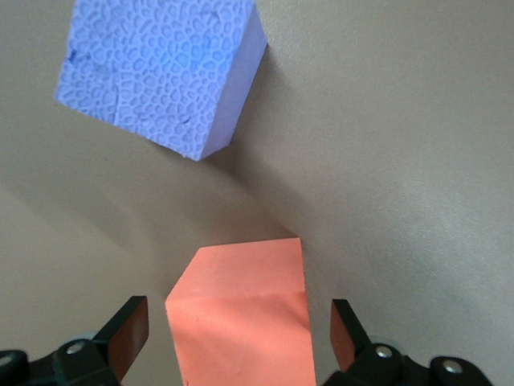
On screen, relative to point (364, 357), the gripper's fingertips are higher.
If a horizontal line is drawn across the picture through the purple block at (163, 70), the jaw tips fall below it.
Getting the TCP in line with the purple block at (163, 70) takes 2.4 cm left and 11.1 cm up.
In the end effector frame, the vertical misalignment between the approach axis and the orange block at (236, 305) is 1.7 cm up.
